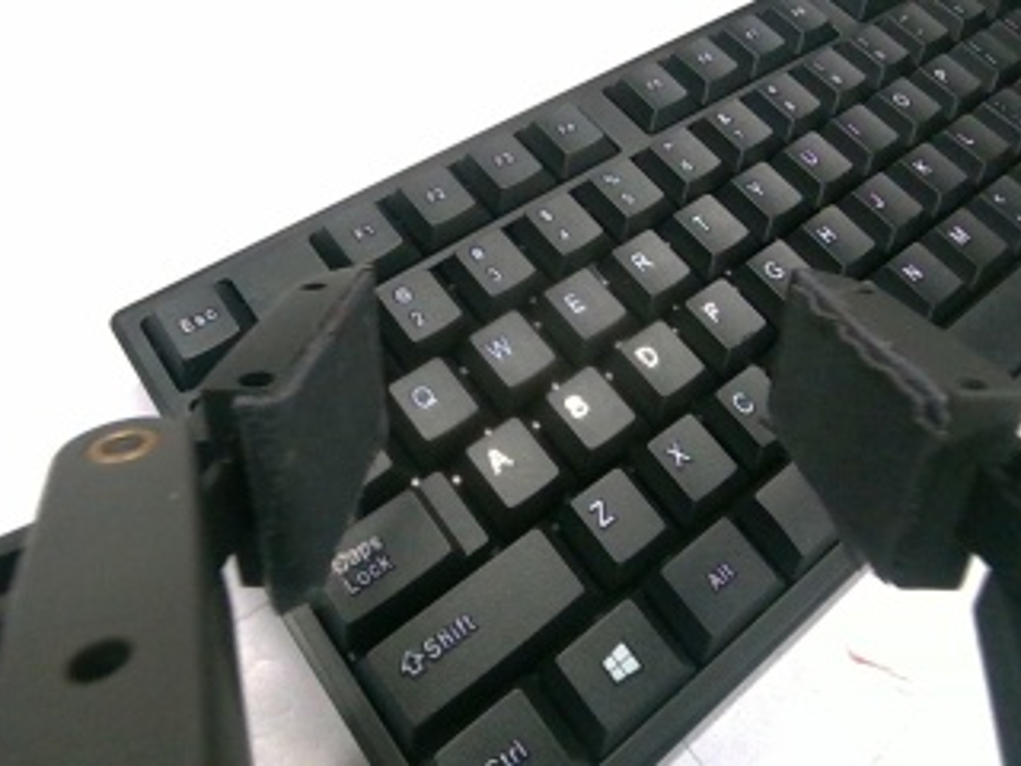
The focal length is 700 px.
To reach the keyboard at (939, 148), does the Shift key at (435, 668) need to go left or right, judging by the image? right
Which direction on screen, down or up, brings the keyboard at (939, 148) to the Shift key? down
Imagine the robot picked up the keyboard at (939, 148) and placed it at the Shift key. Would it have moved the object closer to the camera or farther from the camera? closer
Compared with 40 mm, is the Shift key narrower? yes
